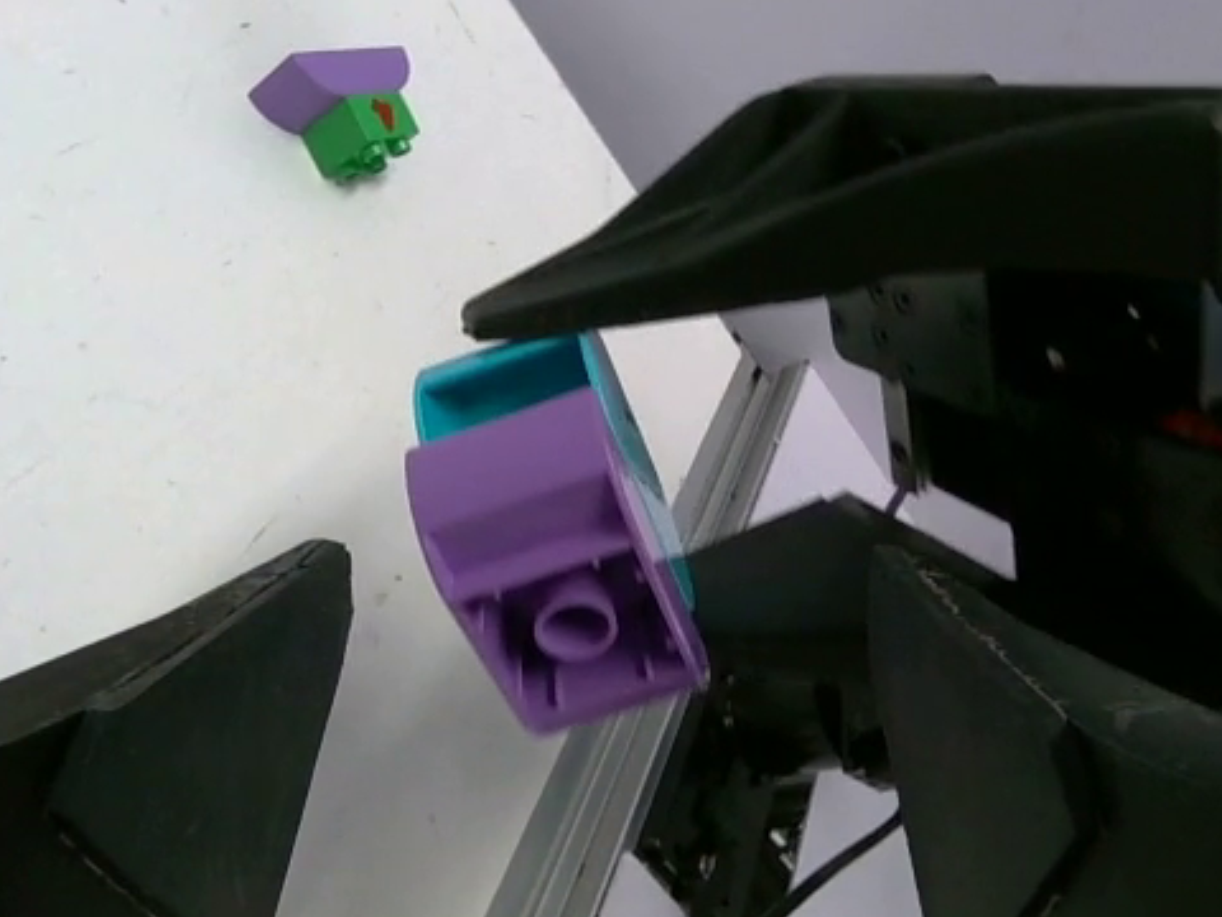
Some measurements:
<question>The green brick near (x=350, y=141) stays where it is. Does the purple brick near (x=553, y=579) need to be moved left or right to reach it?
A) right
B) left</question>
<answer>B)</answer>
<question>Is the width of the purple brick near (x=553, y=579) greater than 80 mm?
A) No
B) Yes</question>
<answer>A)</answer>
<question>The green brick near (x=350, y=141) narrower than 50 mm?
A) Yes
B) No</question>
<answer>A)</answer>
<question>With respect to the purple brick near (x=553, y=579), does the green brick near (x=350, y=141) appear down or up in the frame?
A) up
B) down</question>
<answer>A)</answer>
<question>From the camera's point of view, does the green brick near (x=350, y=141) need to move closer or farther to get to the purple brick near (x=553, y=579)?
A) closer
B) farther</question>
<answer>A)</answer>
